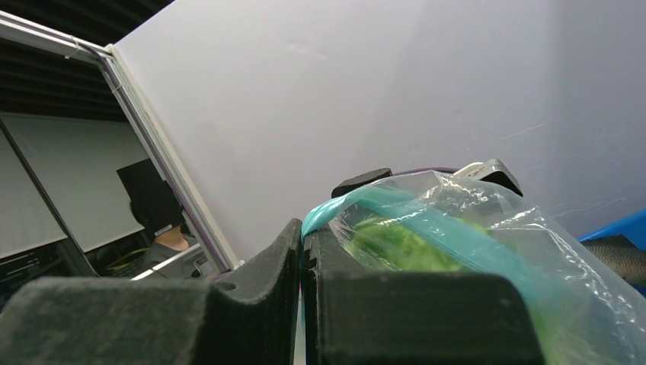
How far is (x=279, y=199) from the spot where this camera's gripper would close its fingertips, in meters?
0.624

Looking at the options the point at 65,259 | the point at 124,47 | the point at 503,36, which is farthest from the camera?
the point at 65,259

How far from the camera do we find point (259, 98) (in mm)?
740

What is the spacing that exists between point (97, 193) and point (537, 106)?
139.86 inches

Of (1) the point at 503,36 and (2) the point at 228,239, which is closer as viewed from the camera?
(1) the point at 503,36

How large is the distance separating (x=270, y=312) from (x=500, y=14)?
77.1cm

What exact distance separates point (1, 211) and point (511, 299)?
3419 mm

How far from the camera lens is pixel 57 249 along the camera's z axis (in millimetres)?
2653

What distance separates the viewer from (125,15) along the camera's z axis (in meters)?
2.629

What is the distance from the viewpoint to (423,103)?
2.259ft

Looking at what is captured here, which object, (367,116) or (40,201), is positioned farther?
(40,201)

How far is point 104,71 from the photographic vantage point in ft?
2.435

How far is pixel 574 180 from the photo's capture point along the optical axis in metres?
0.663

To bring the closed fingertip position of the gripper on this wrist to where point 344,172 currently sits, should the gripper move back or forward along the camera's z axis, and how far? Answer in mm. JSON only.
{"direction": "forward", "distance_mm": 585}

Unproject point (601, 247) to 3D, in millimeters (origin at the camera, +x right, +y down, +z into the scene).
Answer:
(462, 103, 543)

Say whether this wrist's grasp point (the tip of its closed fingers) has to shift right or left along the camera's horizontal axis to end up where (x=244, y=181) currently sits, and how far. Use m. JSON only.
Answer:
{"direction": "left", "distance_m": 0.175}

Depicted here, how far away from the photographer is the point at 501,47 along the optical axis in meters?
0.649

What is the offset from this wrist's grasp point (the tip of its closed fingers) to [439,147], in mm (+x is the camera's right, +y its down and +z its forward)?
(254, -99, 546)

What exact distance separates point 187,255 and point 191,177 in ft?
0.945

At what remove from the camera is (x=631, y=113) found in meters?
0.631

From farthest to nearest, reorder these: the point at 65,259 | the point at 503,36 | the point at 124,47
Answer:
the point at 65,259
the point at 124,47
the point at 503,36

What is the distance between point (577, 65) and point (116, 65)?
97.9 centimetres

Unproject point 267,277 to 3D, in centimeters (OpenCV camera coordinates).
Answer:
(-1.4, 2.2, 8.0)

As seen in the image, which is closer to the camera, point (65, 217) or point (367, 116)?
point (367, 116)

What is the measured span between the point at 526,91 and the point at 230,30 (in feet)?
2.092

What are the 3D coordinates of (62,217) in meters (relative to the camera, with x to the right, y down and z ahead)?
(-2.195, 0.270, 2.751)

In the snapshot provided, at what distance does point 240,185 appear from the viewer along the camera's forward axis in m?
0.776
